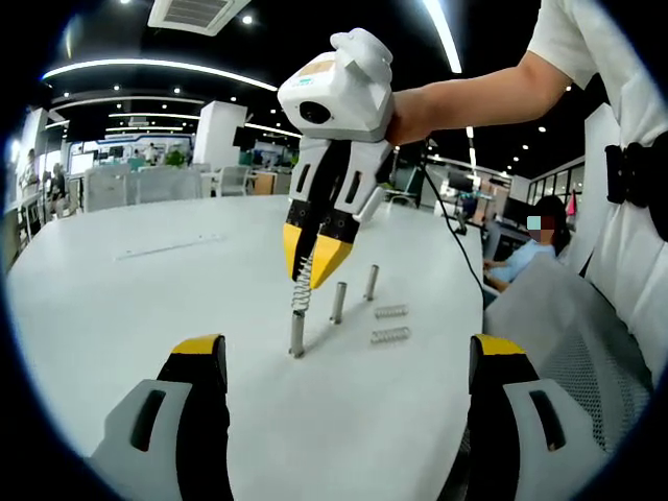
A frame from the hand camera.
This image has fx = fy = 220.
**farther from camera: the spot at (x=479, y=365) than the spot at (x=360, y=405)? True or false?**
false

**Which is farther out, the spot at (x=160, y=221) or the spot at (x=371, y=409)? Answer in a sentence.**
Comparing the spot at (x=371, y=409) and the spot at (x=160, y=221), the more distant object is the spot at (x=160, y=221).

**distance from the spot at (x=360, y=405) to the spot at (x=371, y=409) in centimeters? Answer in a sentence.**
Between the spot at (x=360, y=405) and the spot at (x=371, y=409), the distance is 1.1 centimeters.

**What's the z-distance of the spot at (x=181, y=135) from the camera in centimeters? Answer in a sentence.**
The photo places the spot at (x=181, y=135) at a depth of 446.5 centimeters.

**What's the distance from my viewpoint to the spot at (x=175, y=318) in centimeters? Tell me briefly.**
The depth of the spot at (x=175, y=318) is 20.7 centimeters.

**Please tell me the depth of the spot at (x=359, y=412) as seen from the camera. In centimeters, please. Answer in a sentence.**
In this image, the depth of the spot at (x=359, y=412) is roughly 15.5 centimeters.

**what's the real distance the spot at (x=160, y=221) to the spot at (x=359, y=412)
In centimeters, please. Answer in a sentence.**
distance from the spot at (x=160, y=221) to the spot at (x=359, y=412) is roughly 71.7 centimeters

